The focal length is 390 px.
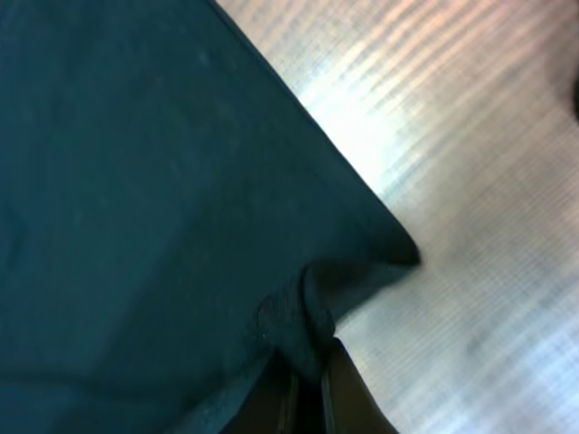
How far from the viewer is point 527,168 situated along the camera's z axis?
196 millimetres

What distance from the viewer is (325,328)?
8.6 cm

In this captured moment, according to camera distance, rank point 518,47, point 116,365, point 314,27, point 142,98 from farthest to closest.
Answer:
1. point 116,365
2. point 142,98
3. point 314,27
4. point 518,47

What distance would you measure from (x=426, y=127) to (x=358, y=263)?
0.084 meters

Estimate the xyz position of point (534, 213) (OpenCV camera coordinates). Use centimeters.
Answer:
(12.9, -0.2, 19.7)

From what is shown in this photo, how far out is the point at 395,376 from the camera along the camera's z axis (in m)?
0.226

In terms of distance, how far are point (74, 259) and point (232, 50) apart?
0.577 ft

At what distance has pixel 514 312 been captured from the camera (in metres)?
0.204

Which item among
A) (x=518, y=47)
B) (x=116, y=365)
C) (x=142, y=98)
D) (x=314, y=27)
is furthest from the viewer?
(x=116, y=365)

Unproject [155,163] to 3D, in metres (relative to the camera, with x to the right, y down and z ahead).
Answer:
(-0.085, -0.034, 0.253)

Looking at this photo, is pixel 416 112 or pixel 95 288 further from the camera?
pixel 95 288

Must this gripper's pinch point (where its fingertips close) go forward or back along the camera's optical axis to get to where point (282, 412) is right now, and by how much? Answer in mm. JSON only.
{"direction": "back", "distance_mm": 35}

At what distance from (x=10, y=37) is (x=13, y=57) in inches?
0.53

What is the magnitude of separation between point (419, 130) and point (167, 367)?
8.55 inches

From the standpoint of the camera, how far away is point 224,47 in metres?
0.237

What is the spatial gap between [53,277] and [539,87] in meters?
0.324

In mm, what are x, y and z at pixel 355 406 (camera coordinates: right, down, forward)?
(10, 29, 60)

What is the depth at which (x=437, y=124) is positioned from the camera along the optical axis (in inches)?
8.15

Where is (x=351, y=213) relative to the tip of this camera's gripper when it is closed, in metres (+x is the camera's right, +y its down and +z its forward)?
(0.031, -0.036, 0.127)

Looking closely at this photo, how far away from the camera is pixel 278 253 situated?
0.769ft

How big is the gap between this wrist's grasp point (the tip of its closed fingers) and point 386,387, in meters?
0.157

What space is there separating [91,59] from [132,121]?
5.1 cm

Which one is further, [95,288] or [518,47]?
[95,288]

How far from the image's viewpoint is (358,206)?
8.70 inches

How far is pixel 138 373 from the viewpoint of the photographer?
0.269 m

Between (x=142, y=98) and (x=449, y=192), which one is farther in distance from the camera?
(x=142, y=98)

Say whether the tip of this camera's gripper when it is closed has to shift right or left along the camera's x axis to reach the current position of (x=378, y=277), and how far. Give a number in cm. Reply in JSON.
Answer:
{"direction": "right", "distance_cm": 4.6}
